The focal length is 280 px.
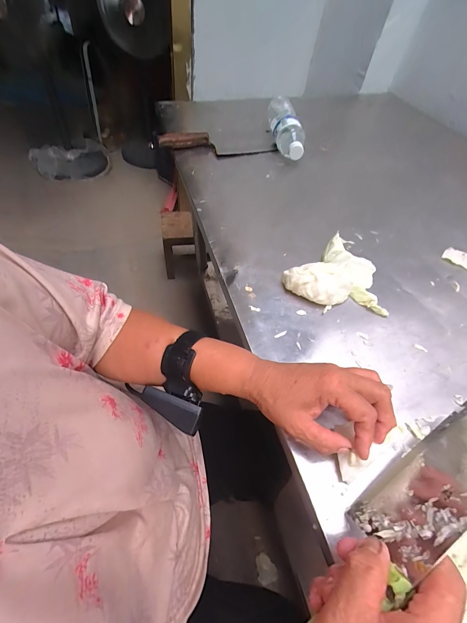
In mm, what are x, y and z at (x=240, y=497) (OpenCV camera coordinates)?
(20, 565, 866)

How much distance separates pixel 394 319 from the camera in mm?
406

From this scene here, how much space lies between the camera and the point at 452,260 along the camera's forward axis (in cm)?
50.3

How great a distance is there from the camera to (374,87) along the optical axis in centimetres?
116.5

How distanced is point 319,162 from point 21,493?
31.07 inches

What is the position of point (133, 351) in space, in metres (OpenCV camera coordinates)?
(-0.109, 0.043, 0.311)

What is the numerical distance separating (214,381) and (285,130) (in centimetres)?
62.9

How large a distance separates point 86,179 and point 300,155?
6.190 ft

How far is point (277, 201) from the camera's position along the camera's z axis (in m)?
0.583

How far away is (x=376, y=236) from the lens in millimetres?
528

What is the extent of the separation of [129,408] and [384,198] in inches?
24.85

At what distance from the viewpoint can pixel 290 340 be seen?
369mm

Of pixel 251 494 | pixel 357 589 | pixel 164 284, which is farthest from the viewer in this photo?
pixel 164 284

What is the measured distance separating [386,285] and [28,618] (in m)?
0.497

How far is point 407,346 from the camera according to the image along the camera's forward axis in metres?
0.382

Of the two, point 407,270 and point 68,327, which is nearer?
point 68,327

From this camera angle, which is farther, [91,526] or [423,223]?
[423,223]

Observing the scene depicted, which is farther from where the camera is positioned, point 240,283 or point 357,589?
point 240,283

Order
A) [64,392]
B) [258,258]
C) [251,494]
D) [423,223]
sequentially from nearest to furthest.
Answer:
[64,392] → [258,258] → [423,223] → [251,494]

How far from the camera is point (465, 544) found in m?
0.244

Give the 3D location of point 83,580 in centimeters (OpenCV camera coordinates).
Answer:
(-10.4, 18.6, 19.7)

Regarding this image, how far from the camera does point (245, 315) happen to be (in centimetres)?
39.3

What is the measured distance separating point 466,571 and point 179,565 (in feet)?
0.938
